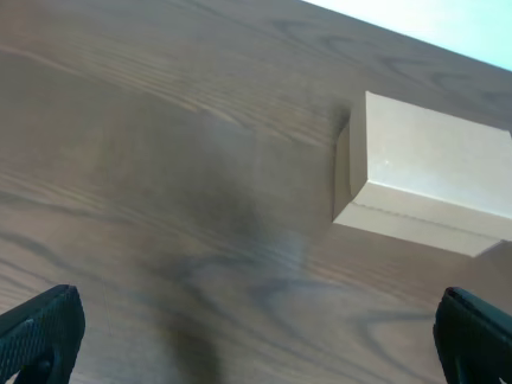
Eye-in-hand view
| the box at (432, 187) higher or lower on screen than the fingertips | higher |
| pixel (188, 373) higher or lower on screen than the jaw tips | lower |
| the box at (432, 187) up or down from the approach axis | down |
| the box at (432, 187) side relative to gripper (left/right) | right |
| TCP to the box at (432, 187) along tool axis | 282 millimeters |
